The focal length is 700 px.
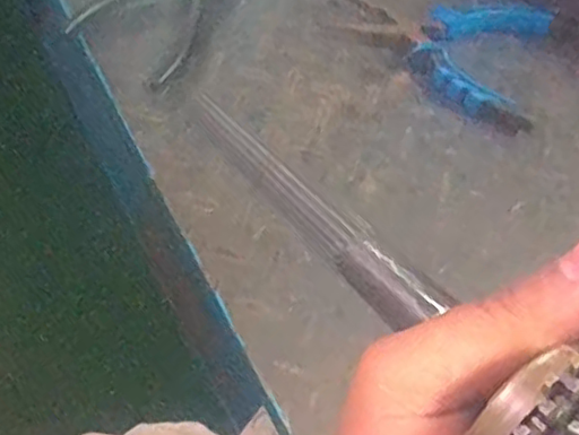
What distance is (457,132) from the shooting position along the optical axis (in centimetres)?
44.1

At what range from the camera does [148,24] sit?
489 millimetres

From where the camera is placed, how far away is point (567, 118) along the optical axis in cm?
44.7

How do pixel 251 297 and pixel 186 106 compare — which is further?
pixel 186 106

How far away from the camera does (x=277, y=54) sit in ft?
1.561

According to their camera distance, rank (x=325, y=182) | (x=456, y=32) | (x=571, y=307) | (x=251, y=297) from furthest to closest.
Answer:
(x=456, y=32), (x=325, y=182), (x=251, y=297), (x=571, y=307)

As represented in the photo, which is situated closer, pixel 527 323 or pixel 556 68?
pixel 527 323

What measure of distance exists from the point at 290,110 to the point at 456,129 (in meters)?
0.105

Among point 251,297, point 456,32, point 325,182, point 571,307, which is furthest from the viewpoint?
point 456,32

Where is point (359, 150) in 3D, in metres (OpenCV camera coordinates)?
(0.043, -0.042, 0.441)

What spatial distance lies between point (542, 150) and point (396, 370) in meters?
0.297

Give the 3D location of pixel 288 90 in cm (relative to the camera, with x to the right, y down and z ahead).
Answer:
(-0.1, -8.4, 46.1)

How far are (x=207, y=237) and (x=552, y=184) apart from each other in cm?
20.5

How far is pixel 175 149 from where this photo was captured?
1.432 feet

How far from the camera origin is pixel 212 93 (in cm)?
45.5

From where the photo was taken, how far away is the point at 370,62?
469 mm

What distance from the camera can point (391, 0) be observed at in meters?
0.500

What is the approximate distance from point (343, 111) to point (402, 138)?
1.66 inches

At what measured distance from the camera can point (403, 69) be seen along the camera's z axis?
46.4cm

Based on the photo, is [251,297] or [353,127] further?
[353,127]

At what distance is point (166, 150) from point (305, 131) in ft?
0.295

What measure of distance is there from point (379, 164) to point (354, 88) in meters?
0.060

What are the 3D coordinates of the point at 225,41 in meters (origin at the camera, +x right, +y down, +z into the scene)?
(-0.045, -0.124, 0.484)
